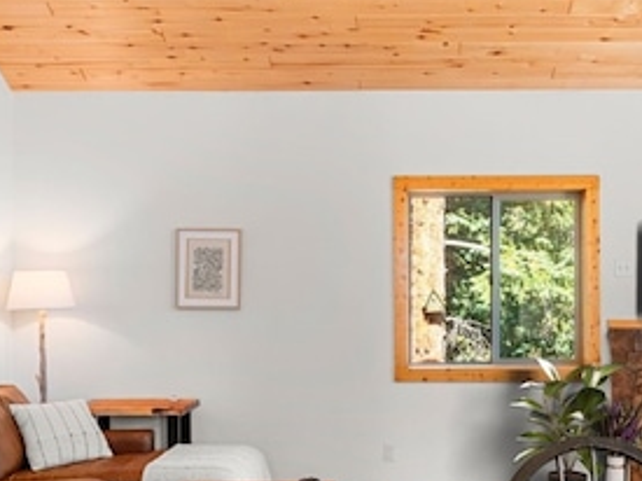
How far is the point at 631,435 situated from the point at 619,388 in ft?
1.57

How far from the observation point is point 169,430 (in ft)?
18.4

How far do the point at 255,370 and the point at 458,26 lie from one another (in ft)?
8.34

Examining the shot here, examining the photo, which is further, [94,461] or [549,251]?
[549,251]

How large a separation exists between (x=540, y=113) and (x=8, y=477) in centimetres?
388

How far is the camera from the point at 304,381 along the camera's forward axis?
18.6 ft

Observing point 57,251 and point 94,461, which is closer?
point 94,461

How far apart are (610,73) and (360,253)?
77.9 inches

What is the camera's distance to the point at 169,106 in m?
5.87

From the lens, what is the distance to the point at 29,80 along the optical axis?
585cm

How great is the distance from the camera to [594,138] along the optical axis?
5.56 m

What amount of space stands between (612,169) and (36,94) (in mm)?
3859

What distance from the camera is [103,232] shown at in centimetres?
588

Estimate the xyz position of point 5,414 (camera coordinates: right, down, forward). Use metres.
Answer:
(-1.74, 0.98, 4.86)

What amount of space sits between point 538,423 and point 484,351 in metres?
0.63

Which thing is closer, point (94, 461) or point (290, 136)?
point (94, 461)

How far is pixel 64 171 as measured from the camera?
233 inches

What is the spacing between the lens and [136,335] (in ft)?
19.0

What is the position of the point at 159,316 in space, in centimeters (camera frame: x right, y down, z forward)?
(-107, 52, 580)

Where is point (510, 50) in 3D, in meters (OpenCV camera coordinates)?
(1.17, -1.16, 5.27)

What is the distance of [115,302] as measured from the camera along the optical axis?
583cm
